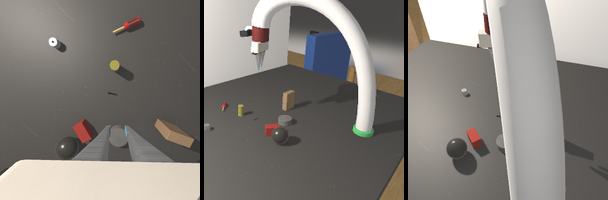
[request] Guess how far the cylinder at pixel (114, 65) is from the lens.
Options: 3.6 inches | 6.5 inches | 11.8 inches | 1.9 inches
[reply] 11.8 inches
[request] Is the bolt at pixel (113, 93) more than 28 inches from where the picture was taken?
Options: Yes | No
[reply] No
[request] Report the depth value at the gear at pixel (54, 43).
Options: 52.8 inches | 26.4 inches | 13.2 inches
[reply] 13.2 inches
[request] Does the box at pixel (173, 133) appear deeper in the image than the block at pixel (83, 131)?
Options: Yes | No
[reply] No
[request] Tell me how far into the scene the point at (145, 11) sits, measured from the camera.
Options: 6.9 inches | 12.3 inches
[reply] 12.3 inches
[request] How far is the screwdriver at pixel (130, 24) from me, looking through this camera?
Options: 12.1 inches | 23.4 inches
[reply] 12.1 inches
[request] How far apart are the gear at pixel (54, 43) and the screwdriver at pixel (130, 24) in real space, point to point?
Options: 8.2 inches | 82.2 inches | 38.1 inches | 17.6 inches
[reply] 8.2 inches
[request] I'd like the distance from the camera to the ball at pixel (66, 147).
Options: 7.8 inches | 13.6 inches | 23.8 inches
[reply] 13.6 inches
